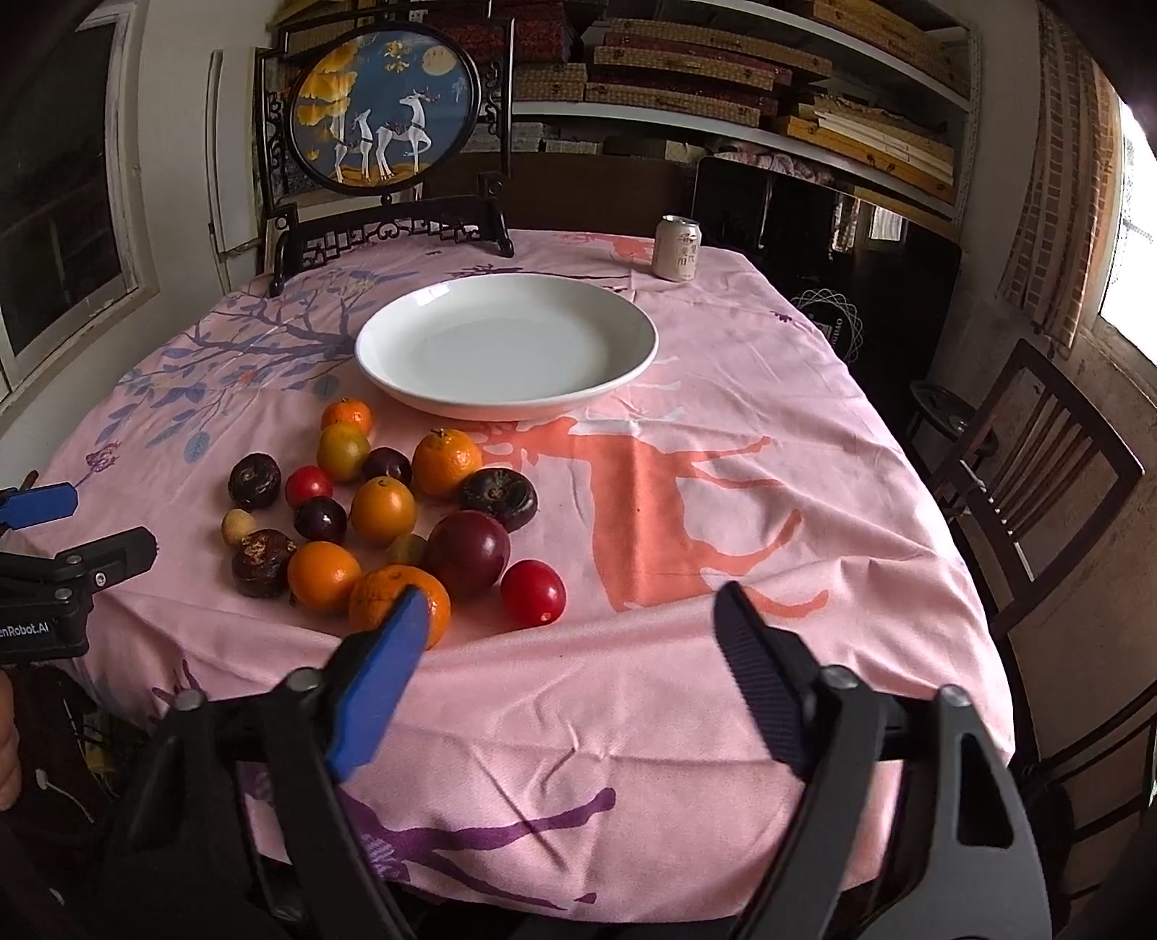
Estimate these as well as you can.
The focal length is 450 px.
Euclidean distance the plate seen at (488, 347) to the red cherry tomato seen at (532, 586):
10 inches
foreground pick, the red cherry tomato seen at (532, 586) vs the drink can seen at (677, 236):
the red cherry tomato
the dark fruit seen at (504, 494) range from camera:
9 inches
